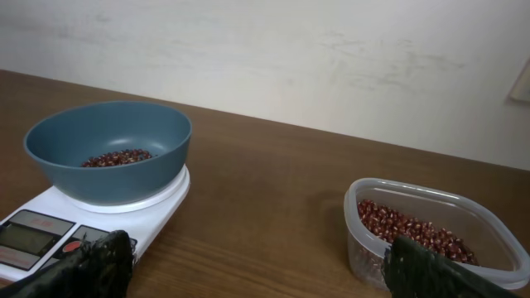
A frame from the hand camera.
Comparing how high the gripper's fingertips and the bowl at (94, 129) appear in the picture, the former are lower.
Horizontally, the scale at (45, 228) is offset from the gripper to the left.
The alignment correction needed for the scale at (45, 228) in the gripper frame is 8.9 inches to the left and 4.7 inches down.
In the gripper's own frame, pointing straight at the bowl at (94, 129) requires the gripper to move down.
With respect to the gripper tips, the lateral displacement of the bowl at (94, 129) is 9.0 inches to the left.
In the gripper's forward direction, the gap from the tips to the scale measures 5.6 inches.
